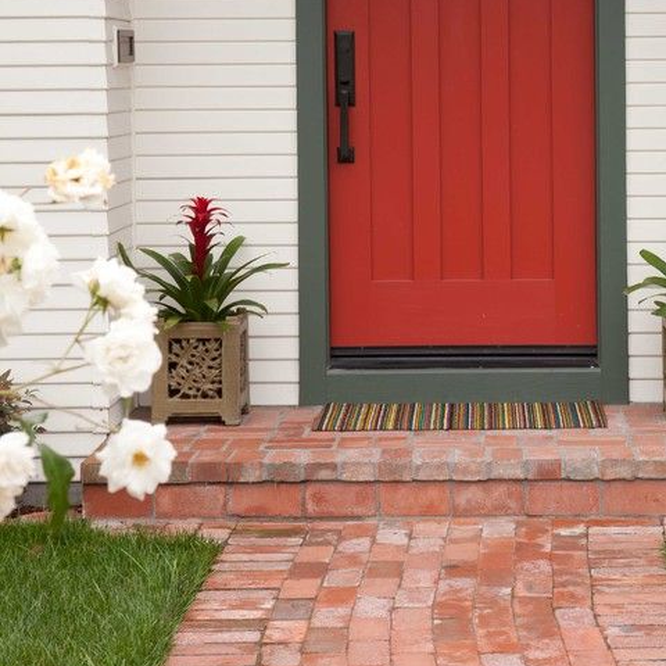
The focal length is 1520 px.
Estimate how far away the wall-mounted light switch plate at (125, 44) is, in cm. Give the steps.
Edges: (124, 27), (124, 65)
Actual size ~ 13.5 cm
Apparent size = 65 - 27 = 38 px
Depth = focal length * actual size / apparent size = 1520 * 13.5 / 38 = 540.0 cm
